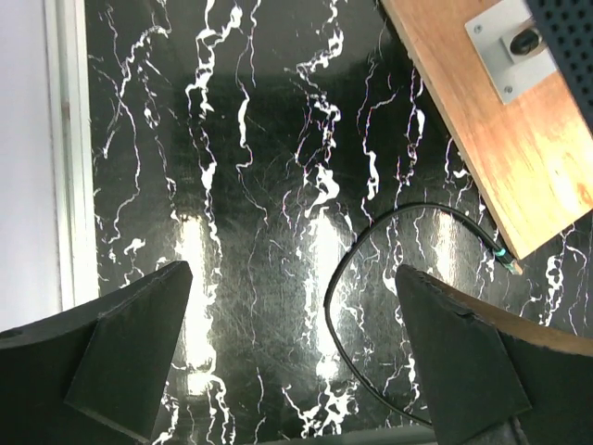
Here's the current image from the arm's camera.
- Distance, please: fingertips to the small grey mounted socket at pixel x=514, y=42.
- 37.8 cm away.
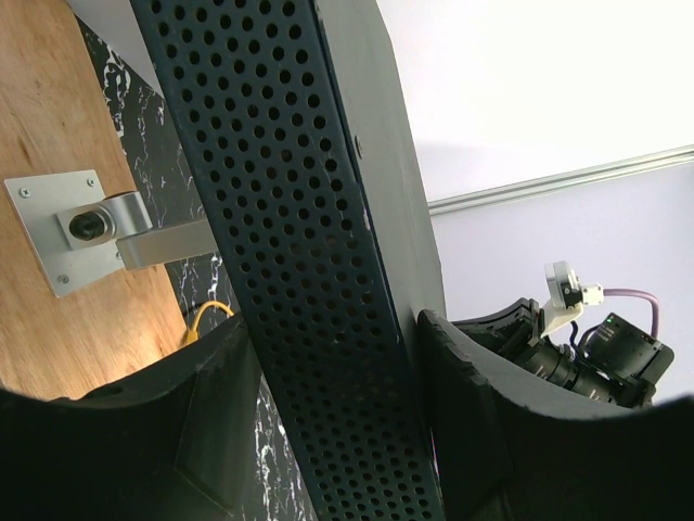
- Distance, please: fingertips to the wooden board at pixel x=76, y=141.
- 38.9 cm away.
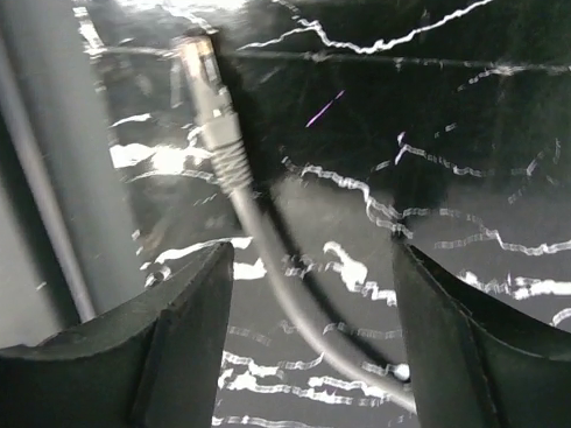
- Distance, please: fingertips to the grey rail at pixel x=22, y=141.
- 10.2 cm away.
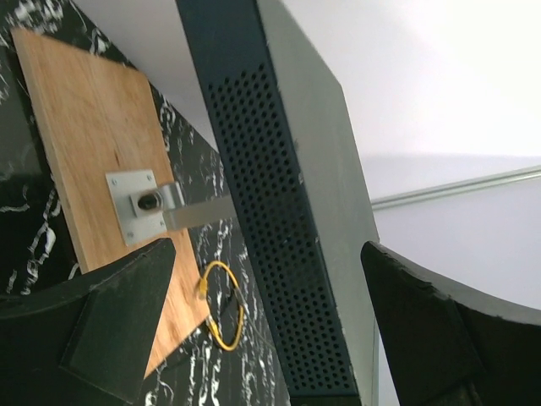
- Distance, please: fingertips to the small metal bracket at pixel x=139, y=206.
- 33.4 cm away.
